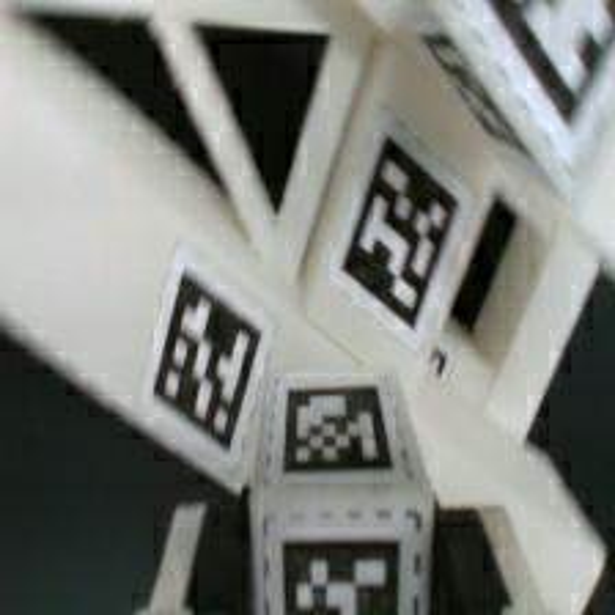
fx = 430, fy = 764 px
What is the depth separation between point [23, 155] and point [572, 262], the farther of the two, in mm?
Roughly 84 mm farther from the camera.

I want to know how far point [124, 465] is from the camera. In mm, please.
Roughly 216 mm.

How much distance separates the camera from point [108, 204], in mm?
About 98 mm from the camera.

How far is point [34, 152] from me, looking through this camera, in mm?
It's roughly 95 mm from the lens.

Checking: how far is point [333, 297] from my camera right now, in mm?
104 mm.

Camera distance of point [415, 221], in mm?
I'd estimate 101 mm.

